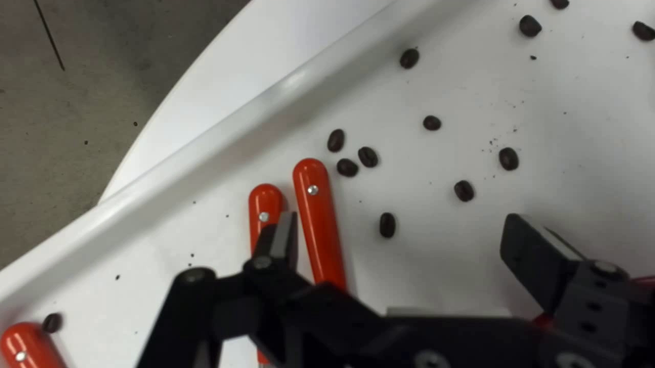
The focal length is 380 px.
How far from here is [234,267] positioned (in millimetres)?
191

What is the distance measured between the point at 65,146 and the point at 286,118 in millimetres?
1019

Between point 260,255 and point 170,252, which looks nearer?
point 260,255

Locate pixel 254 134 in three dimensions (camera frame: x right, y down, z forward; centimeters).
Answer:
(-3.4, -2.4, 17.9)

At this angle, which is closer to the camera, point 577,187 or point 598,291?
point 598,291

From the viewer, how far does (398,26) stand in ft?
0.57

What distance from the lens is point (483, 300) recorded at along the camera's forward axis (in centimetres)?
17.9

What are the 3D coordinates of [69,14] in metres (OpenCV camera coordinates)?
(-0.657, -0.435, 0.962)

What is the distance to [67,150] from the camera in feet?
3.17

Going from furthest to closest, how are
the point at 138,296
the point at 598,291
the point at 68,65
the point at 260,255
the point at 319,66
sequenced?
the point at 68,65 > the point at 138,296 > the point at 319,66 > the point at 260,255 > the point at 598,291

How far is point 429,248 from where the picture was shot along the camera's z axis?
18.4 cm

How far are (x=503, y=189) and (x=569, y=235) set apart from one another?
0.04 meters

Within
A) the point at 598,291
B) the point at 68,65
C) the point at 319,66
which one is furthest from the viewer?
the point at 68,65

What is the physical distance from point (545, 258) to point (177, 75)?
99.6 cm

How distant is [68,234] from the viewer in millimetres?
173

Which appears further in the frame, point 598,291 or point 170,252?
point 170,252

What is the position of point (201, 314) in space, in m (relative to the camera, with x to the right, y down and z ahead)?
(-0.031, 0.033, 0.094)

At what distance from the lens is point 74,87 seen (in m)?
0.96

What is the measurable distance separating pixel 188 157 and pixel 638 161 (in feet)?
0.70

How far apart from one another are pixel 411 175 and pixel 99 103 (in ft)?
3.34

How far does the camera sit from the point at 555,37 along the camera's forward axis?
0.615 feet

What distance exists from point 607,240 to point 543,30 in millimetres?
107

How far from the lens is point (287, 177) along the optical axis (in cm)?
19.2
